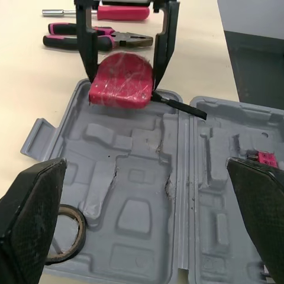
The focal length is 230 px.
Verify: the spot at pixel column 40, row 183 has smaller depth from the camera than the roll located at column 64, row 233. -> yes
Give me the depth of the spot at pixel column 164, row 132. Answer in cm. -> It's roughly 24.1 centimeters from the lens.
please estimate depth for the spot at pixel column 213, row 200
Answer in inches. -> Close to 8.2 inches.
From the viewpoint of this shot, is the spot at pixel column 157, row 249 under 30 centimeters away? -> yes
